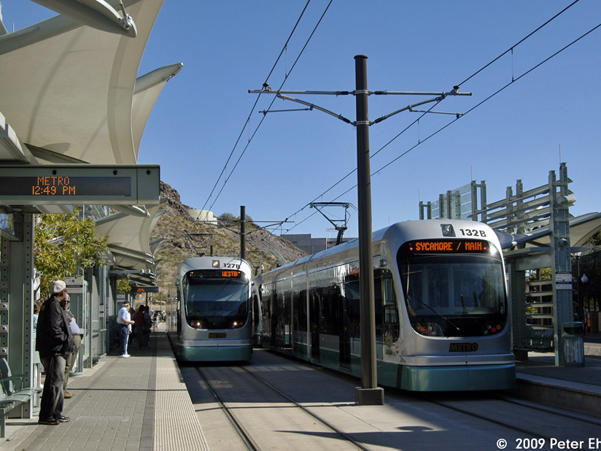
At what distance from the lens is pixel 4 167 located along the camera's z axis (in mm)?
7913

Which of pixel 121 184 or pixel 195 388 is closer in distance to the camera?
pixel 121 184

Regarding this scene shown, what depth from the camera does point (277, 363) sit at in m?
23.8

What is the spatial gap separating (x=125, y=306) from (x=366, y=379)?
12.8 metres

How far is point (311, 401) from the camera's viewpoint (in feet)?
44.4

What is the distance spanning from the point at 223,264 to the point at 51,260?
795cm

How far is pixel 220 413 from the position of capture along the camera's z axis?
40.5ft

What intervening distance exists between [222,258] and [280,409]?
10.3 metres

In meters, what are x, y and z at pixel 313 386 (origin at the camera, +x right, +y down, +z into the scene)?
(0.29, 3.48, 16.24)

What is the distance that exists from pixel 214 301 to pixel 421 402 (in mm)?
9780

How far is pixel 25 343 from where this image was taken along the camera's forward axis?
990 centimetres

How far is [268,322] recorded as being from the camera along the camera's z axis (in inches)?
1156

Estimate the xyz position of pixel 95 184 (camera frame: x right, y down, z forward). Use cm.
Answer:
(-222, -44, 809)

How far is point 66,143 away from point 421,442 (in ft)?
18.9

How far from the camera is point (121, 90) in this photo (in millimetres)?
8377

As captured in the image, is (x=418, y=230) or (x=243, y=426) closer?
(x=243, y=426)

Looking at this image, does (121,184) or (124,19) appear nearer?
(124,19)

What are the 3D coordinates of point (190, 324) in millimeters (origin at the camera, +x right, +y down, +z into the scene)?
(-3169, 2834, 21510)

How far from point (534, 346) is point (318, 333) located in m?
5.43

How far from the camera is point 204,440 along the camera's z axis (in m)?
8.48

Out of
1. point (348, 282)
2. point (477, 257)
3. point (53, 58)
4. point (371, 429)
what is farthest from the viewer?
point (348, 282)

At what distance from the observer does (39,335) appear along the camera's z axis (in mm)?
9439

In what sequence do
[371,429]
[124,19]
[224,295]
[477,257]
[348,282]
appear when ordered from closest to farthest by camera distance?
[124,19], [371,429], [477,257], [348,282], [224,295]
